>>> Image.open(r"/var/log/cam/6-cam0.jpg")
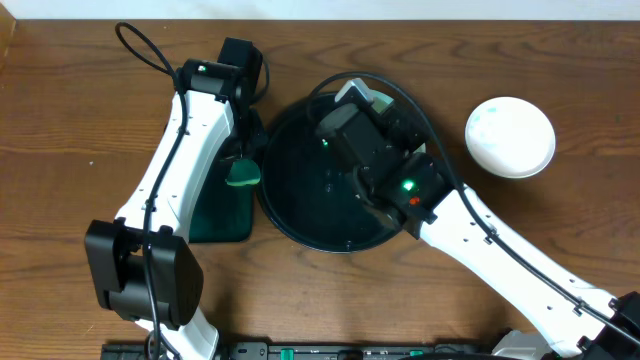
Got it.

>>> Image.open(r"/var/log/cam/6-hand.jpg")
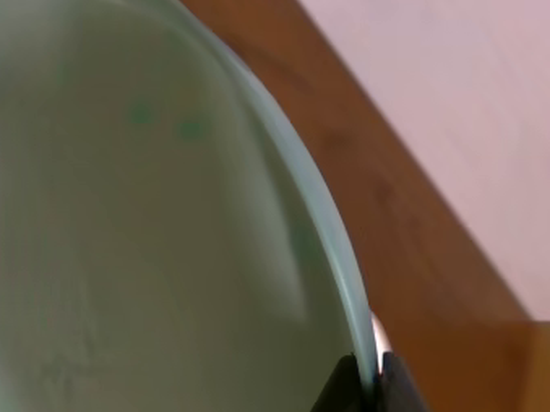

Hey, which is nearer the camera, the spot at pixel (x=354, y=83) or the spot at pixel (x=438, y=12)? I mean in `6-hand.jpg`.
the spot at pixel (x=438, y=12)
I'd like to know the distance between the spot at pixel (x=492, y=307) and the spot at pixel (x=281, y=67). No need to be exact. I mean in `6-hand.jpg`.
roughly 49 centimeters
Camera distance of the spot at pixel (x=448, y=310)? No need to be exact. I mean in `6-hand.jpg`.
roughly 65 centimeters
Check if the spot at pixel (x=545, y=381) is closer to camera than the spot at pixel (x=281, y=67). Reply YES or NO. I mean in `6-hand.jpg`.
NO
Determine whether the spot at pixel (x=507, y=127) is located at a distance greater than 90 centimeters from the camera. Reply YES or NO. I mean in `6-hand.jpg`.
NO
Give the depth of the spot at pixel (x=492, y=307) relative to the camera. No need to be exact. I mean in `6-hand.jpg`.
roughly 74 centimeters
